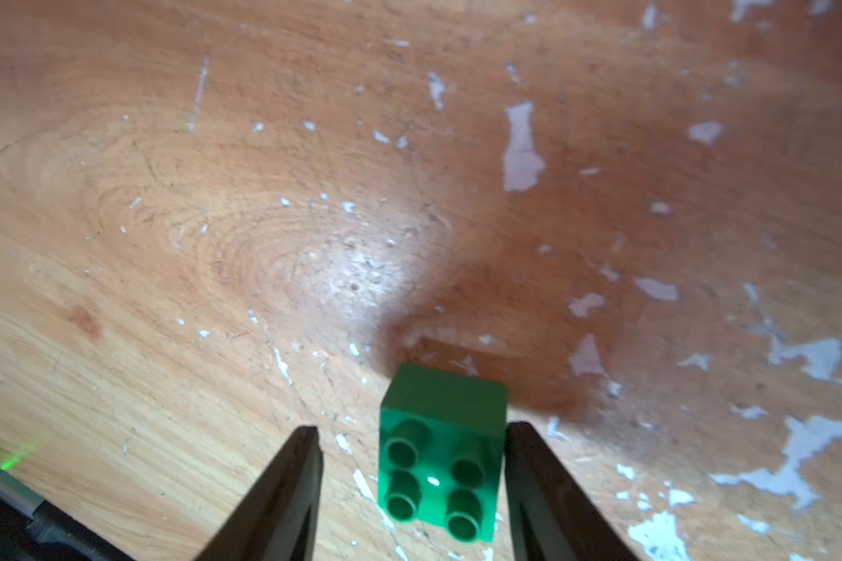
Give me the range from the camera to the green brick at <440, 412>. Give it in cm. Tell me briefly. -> The camera sees the green brick at <440, 412> at a depth of 10cm.
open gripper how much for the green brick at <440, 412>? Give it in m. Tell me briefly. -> The real width of the green brick at <440, 412> is roughly 0.03m.
